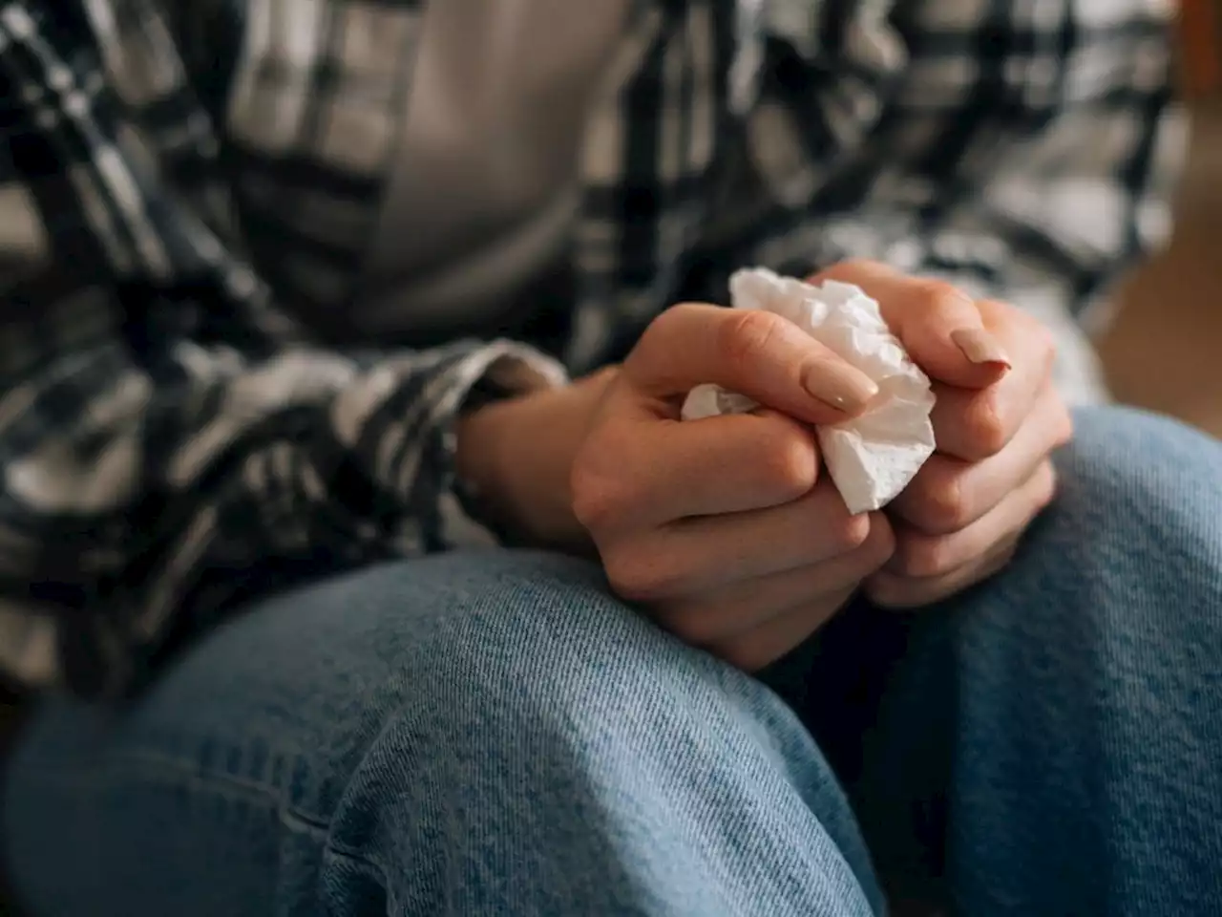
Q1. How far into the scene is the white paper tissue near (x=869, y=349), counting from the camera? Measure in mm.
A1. 466 millimetres.

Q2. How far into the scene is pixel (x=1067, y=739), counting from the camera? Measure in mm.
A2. 489 millimetres.

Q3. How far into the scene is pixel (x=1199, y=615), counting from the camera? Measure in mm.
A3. 482 millimetres.

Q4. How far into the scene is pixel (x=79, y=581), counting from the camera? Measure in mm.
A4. 601 millimetres.

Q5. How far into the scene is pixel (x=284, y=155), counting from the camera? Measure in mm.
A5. 641 millimetres.

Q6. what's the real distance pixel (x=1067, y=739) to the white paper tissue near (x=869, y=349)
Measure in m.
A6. That's roughly 0.124 metres.

